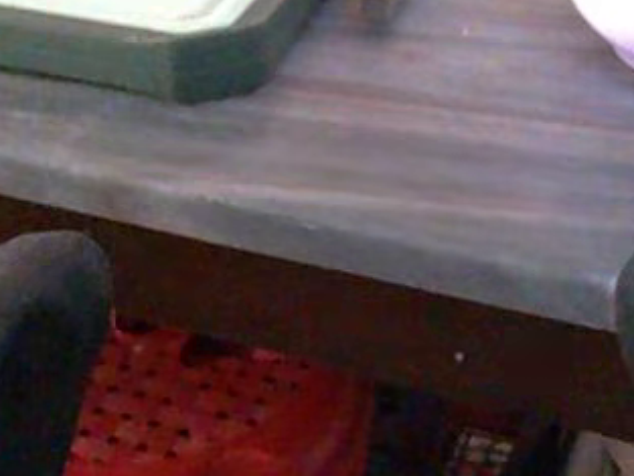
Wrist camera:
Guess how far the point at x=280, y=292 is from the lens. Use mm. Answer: Around 251 mm.
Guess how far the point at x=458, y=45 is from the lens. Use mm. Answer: Around 317 mm.
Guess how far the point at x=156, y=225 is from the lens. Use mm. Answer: Around 244 mm.
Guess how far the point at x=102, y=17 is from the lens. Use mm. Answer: Around 266 mm.
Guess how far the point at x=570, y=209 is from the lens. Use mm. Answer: Around 233 mm.
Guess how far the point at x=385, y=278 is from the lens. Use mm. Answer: Around 232 mm.
